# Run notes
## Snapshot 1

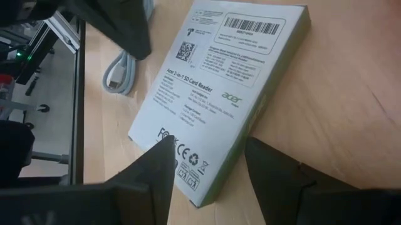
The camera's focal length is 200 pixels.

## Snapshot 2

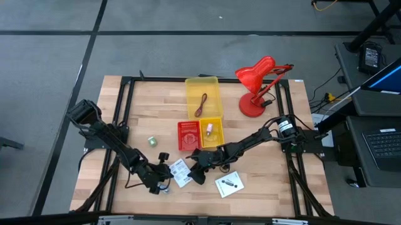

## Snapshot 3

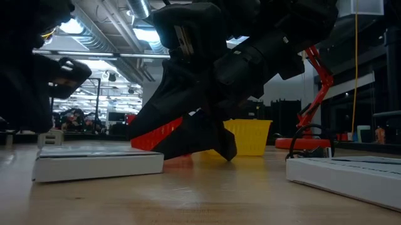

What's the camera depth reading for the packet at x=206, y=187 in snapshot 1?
It's 4.3 inches away.
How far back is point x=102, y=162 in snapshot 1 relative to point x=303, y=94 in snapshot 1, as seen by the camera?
I'd say 4.1 inches.
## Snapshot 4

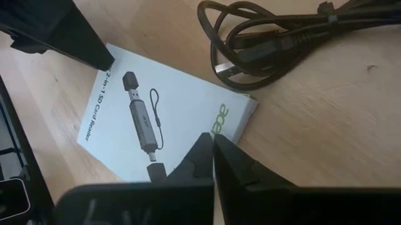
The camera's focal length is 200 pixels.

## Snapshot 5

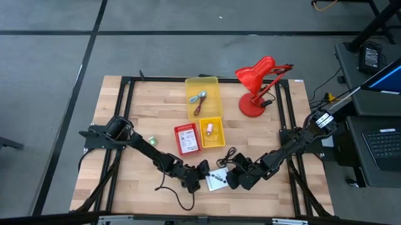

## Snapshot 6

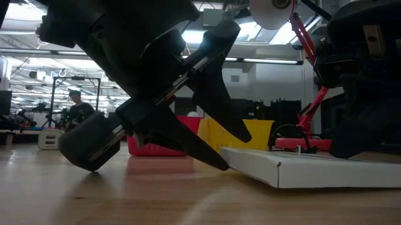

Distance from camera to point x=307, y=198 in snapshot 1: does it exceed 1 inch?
yes
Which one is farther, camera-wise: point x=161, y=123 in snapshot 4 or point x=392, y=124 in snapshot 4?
Point x=161, y=123 in snapshot 4.
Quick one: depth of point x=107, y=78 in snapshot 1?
Approximately 8.2 inches.
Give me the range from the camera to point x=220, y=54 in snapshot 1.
Roughly 4.8 inches.
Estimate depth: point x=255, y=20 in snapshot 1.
Its depth is about 4.4 inches.
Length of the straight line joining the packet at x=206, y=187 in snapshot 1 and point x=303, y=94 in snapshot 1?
approx 2.7 inches
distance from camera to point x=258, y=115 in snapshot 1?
4.4 inches from the camera.
